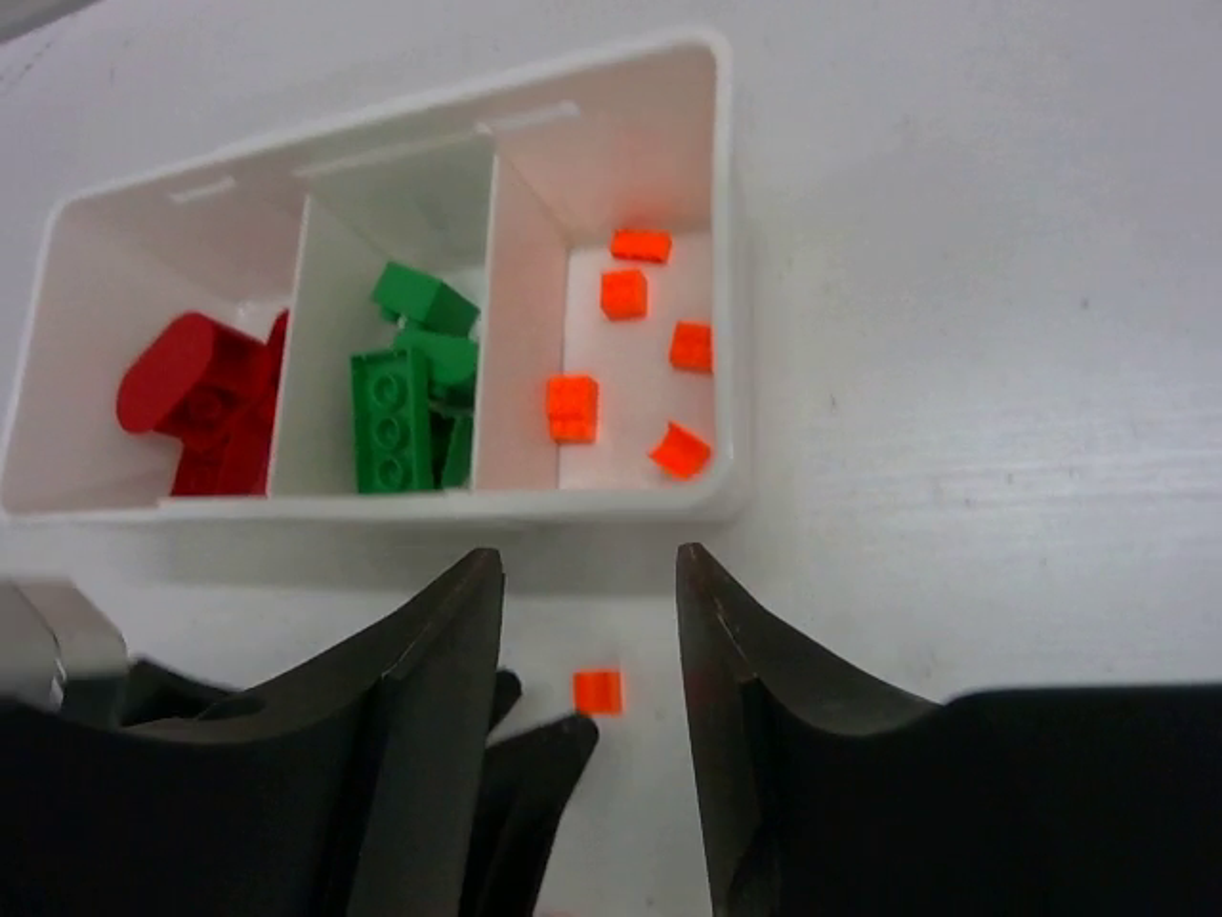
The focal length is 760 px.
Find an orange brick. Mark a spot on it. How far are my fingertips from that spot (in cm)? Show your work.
Where the fingertips would meet: pixel (588, 562), depth: about 14.9 cm
Orange brick: pixel (694, 335), depth: about 28.5 cm
Ahead = object depth - fingertip depth = 28.5 - 14.9 = 13.6 cm
Right of the fingertips: about 3.5 cm
Down from the fingertips: about -6.8 cm
Distance = sqrt(ahead^2 + right^2 + down^2) = sqrt(13.6^2 + 3.5^2 + (-6.8)^2) = 15.6 cm
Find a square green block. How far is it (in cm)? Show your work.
Pixel: (409, 295)
Edges: (417, 323), (435, 277)
Apparent span = sqrt((435 - 417)^2 + (323 - 277)^2) = 49 px
Real span: about 2.0 cm
Depth = focal length * real span / apparent span = 760 * 2.0 / 49 = 31.0 cm
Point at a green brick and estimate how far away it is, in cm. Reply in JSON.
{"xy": [388, 377], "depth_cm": 28.7}
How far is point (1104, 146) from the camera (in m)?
0.26
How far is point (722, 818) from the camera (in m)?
0.08
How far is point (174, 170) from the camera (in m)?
0.29
